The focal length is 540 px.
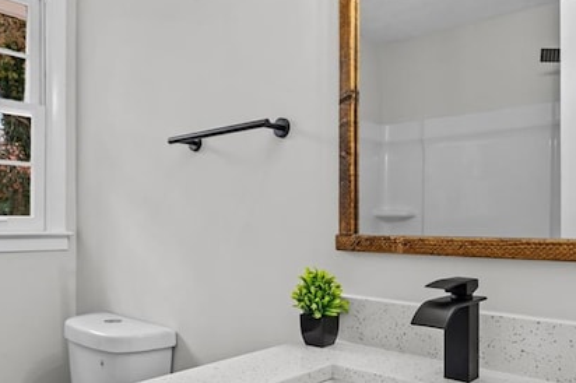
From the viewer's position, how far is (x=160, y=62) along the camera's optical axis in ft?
5.78

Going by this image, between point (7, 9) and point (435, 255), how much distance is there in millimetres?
1846

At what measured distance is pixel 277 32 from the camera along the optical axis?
1.42 m

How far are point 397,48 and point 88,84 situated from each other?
133 cm

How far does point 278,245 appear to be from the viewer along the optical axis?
139 cm

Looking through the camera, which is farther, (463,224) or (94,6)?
(94,6)

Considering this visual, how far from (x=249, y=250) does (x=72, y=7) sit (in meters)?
1.34

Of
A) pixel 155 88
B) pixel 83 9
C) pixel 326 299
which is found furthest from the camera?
pixel 83 9

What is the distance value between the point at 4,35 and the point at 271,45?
1.21 meters

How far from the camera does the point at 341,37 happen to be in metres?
1.26

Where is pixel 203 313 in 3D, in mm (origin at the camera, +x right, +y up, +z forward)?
(-247, -358, 1569)

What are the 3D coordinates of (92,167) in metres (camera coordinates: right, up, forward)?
(-0.73, 0.09, 2.04)

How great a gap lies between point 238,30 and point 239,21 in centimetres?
2

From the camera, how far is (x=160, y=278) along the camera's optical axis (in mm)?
1720

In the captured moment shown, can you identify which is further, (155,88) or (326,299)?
(155,88)

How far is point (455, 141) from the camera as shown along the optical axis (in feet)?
3.60

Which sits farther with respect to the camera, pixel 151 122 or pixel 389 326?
pixel 151 122

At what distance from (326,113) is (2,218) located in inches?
52.2

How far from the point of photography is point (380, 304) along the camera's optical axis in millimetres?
1150

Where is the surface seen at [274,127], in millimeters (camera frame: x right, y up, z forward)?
(-33, 157, 1359)

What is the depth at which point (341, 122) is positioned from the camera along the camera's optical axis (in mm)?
1247

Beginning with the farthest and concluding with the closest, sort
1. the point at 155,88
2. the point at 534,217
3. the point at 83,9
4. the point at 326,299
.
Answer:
the point at 83,9 → the point at 155,88 → the point at 326,299 → the point at 534,217

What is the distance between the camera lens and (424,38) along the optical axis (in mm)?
1162
